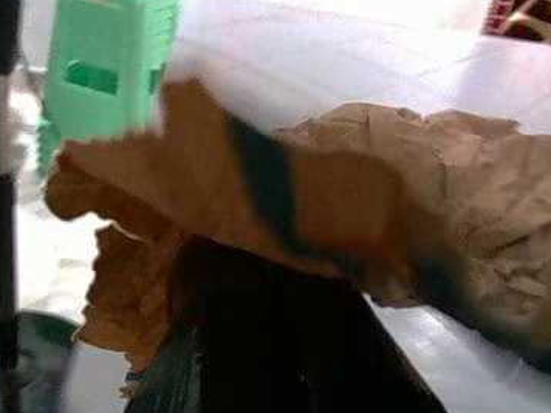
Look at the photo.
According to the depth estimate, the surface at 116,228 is 9.8 centimeters from the camera.
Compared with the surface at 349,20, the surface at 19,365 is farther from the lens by 25.8 centimeters.
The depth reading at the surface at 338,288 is 7.3 centimeters.
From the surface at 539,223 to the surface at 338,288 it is 2.4 centimeters.
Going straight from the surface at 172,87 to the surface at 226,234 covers 1.8 centimeters.
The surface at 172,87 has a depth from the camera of 7.0 centimeters.
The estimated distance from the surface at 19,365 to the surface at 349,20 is 79.0 centimeters.
